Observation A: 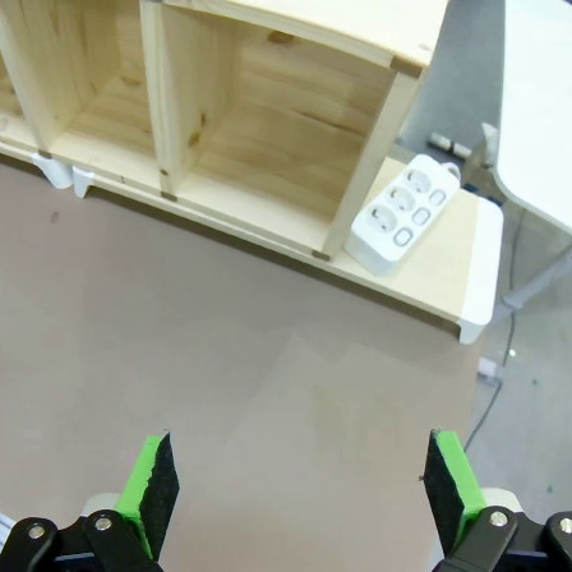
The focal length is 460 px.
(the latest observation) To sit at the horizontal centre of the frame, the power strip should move left.
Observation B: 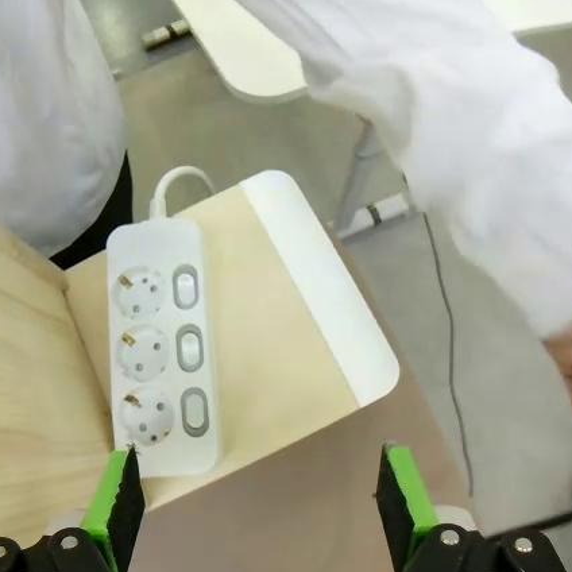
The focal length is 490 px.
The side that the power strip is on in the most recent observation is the left.
